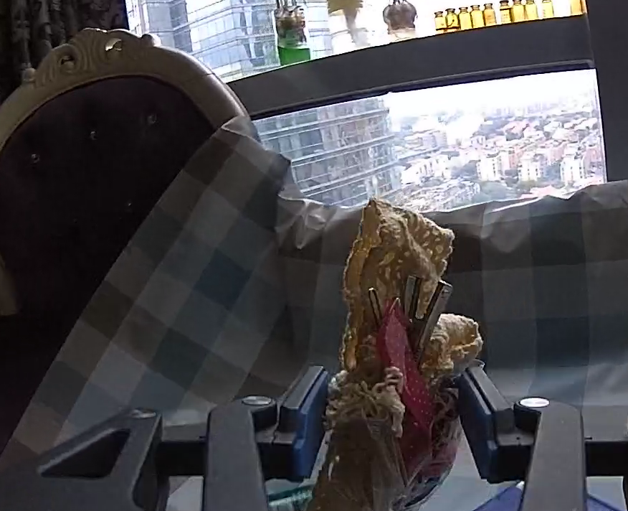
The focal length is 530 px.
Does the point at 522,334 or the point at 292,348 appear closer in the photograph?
the point at 522,334

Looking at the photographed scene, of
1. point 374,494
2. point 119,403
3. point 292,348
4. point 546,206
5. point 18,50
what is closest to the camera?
point 374,494

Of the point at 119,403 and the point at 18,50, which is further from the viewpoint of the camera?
the point at 18,50

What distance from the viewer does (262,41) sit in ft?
3.071

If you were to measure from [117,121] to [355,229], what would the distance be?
404 mm

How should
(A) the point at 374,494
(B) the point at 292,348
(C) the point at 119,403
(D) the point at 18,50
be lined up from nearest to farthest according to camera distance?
(A) the point at 374,494 → (C) the point at 119,403 → (B) the point at 292,348 → (D) the point at 18,50

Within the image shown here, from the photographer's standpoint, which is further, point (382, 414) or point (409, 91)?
point (409, 91)

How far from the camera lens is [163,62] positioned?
2.580 feet

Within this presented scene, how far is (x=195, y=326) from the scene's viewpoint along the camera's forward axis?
2.390 ft

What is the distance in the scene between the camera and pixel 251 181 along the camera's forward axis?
0.751 m

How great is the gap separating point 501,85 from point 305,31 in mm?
356

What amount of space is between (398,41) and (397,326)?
0.760 m

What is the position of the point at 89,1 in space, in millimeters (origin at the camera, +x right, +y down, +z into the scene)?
(-454, -482, 895)

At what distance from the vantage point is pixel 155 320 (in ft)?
2.335

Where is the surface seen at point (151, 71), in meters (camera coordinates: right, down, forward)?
(-0.264, -0.285, 0.789)

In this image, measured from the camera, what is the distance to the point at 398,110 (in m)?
0.916

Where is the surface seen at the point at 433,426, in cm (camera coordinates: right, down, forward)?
(2.7, 4.0, 12.0)

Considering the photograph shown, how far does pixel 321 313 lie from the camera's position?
72.0 centimetres

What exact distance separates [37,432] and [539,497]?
0.705 m

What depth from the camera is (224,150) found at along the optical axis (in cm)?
73.8

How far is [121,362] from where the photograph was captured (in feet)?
2.253

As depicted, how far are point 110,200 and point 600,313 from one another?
68.8 centimetres

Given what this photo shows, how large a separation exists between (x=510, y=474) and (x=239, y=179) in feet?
2.257
